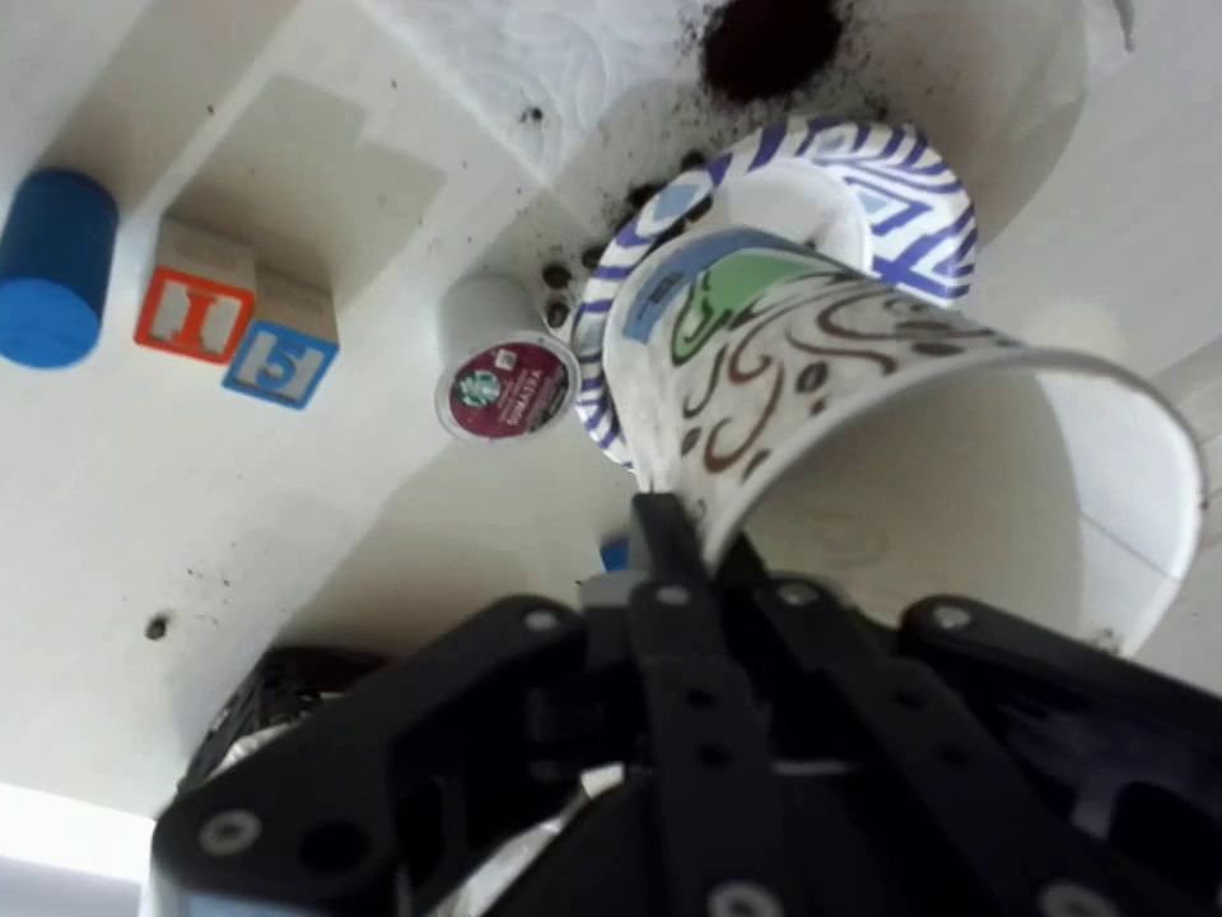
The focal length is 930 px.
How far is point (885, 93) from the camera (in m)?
0.309
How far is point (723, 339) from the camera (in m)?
0.175
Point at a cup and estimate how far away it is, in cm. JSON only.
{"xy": [926, 456], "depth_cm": 20.4}
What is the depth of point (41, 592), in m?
0.383
